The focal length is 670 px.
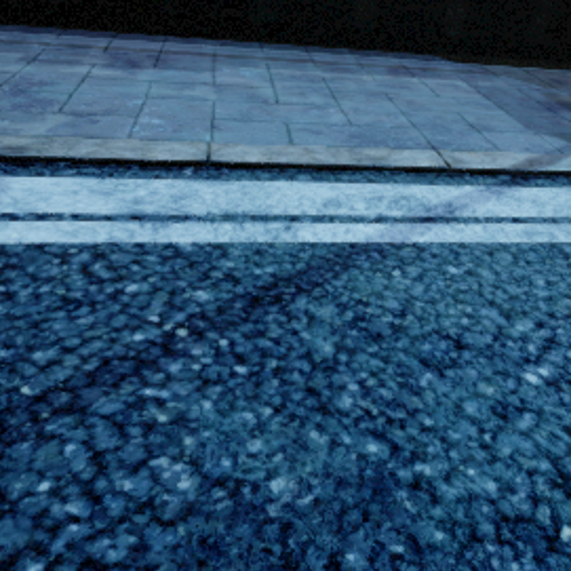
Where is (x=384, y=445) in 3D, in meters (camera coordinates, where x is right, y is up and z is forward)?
(0.25, -0.38, 1.72)

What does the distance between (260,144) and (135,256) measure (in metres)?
1.36

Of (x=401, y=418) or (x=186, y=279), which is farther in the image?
(x=186, y=279)

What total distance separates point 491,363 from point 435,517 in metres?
0.62

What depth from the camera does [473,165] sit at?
348 cm

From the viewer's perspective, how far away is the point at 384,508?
1.56 meters

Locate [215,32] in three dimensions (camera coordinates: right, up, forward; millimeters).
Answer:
(-630, 2346, 6086)

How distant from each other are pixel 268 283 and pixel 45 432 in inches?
34.3

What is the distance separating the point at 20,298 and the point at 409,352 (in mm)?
1203

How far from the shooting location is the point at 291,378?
1.94 m

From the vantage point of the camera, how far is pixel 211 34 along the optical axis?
20.0 feet

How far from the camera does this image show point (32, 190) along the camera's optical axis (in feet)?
9.65

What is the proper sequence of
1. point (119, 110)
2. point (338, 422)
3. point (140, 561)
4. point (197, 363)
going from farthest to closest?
point (119, 110)
point (197, 363)
point (338, 422)
point (140, 561)

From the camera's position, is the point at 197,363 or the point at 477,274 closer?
the point at 197,363

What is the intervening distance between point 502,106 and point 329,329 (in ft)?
10.9

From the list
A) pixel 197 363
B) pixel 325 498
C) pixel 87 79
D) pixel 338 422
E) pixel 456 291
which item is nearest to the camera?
pixel 325 498

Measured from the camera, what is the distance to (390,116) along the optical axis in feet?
14.0

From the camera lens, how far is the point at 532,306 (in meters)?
2.30

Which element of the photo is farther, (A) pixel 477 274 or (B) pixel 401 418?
(A) pixel 477 274

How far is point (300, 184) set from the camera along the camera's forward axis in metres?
3.25

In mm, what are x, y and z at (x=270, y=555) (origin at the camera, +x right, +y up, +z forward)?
(-16, -523, 1461)

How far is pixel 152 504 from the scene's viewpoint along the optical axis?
157 centimetres

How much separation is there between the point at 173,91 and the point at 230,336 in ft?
9.18
